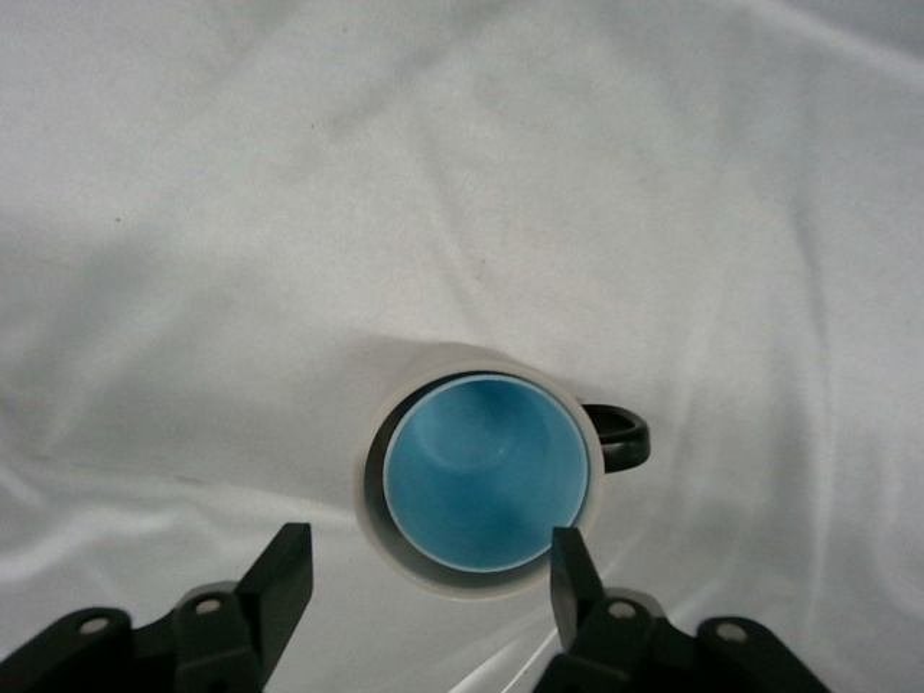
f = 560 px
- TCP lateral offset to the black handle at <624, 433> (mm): right by 84
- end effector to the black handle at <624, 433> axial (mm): 99
